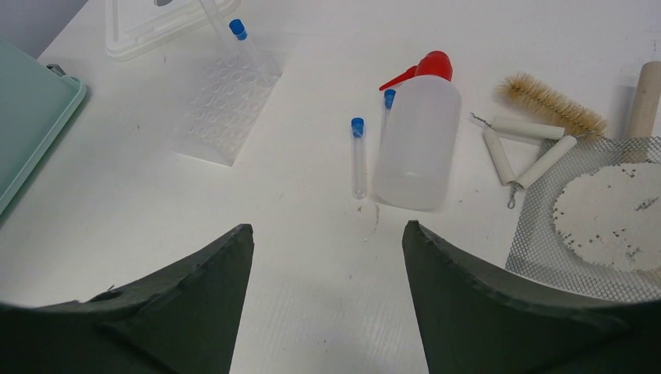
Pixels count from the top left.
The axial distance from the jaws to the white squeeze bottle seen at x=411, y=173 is 8.7 cm.
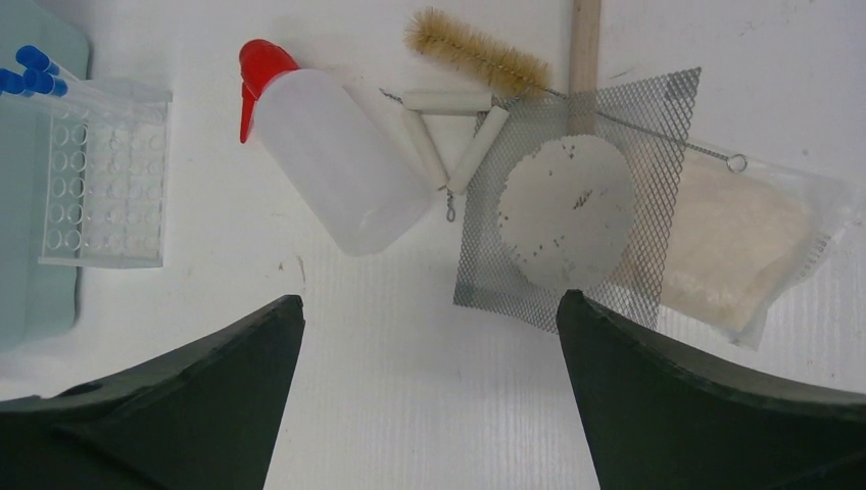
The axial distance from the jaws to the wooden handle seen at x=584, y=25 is 15.7 cm.
